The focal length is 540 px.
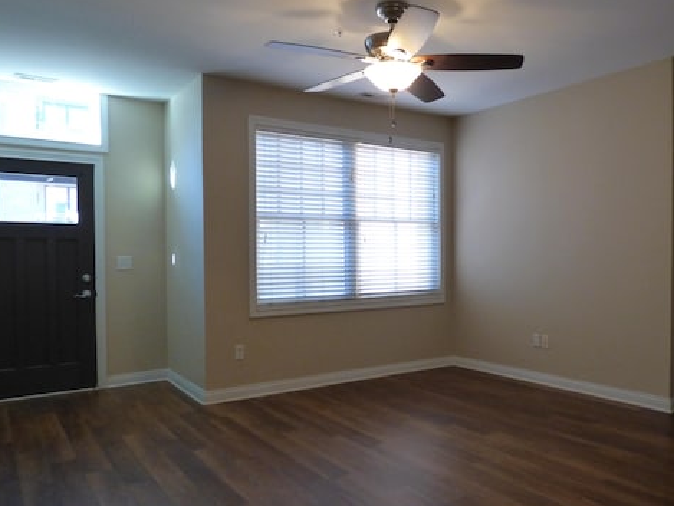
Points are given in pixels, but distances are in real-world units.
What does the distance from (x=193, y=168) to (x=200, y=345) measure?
1512mm

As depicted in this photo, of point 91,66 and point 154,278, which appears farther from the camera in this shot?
point 154,278

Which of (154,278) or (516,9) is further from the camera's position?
(154,278)

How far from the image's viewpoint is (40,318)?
5035mm

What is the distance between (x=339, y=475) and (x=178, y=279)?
279 centimetres

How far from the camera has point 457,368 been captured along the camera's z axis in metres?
5.71

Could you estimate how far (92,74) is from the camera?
4651 millimetres

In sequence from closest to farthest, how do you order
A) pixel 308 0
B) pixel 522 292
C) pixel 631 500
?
1. pixel 631 500
2. pixel 308 0
3. pixel 522 292

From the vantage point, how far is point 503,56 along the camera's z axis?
2.93m

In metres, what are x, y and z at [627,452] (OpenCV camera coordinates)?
(1.79, 1.23, 3.16)

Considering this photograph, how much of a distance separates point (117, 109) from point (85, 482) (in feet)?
11.6

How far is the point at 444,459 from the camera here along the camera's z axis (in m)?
3.20

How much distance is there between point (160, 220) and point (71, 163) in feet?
2.98

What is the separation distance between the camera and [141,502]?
9.17 ft

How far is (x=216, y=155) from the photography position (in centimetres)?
466

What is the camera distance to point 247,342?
475cm

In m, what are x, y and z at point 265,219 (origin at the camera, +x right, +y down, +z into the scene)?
(-0.62, -0.29, 4.87)

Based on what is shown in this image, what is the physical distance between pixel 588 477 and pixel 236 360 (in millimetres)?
2926

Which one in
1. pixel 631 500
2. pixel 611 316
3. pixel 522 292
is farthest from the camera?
pixel 522 292

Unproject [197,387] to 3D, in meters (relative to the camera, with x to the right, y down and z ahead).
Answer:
(-1.18, 1.15, 4.71)

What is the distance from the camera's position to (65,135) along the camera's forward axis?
517 cm

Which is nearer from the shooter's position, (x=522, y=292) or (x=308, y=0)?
(x=308, y=0)

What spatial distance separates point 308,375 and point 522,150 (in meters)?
2.97
